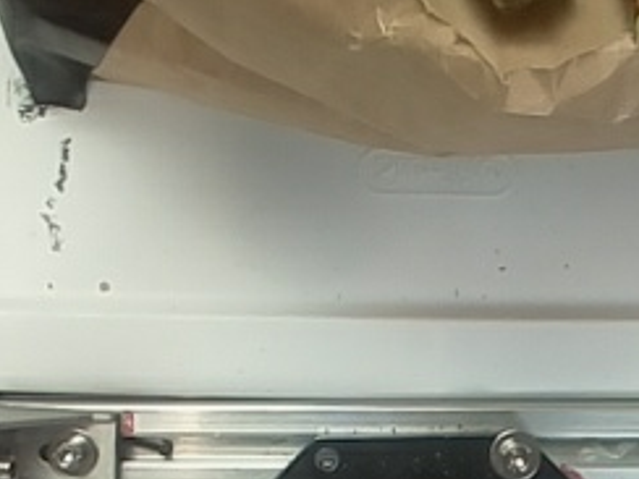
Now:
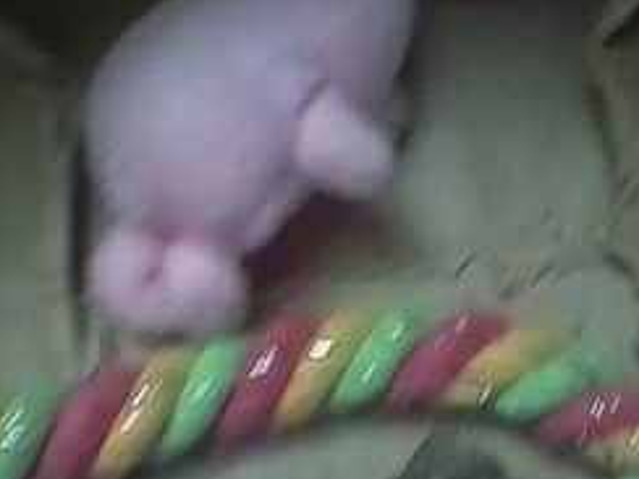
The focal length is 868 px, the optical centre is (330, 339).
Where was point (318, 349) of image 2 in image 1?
out of view
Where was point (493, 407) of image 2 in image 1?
out of view
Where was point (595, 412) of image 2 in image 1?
out of view
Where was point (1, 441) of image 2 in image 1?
out of view
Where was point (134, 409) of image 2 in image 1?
out of view
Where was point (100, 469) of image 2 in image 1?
out of view
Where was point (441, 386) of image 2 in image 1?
out of view
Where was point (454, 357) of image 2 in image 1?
out of view
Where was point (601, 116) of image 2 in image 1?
out of view
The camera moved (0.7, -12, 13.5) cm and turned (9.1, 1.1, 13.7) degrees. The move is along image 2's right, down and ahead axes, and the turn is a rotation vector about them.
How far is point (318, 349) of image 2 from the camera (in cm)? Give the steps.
Match in image 1: out of view, so can't triangulate
Estimated depth ≈ 14.7 cm
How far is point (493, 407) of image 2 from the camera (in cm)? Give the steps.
Match in image 1: out of view, so can't triangulate
Estimated depth ≈ 14.9 cm
